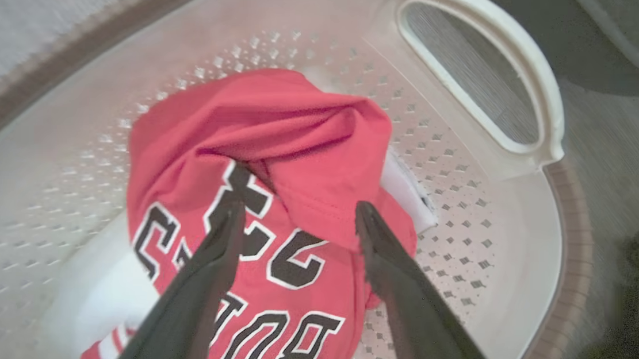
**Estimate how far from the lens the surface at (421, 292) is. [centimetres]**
about 7.1 cm

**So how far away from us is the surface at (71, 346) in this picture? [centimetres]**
about 16.6 cm

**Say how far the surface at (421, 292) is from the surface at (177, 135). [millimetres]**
about 136 mm

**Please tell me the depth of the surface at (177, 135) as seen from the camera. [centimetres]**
about 14.6 cm

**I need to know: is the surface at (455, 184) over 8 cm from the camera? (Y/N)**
Y

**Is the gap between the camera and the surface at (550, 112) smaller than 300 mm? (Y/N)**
Y

